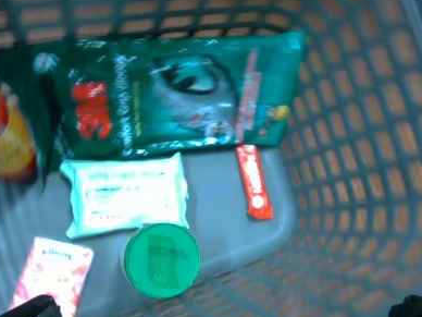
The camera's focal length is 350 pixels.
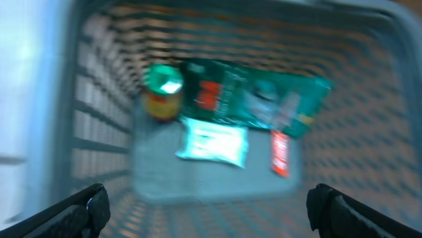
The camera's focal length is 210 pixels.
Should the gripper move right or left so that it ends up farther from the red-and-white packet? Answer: Left.
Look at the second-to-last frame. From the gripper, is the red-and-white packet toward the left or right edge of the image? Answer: Left.
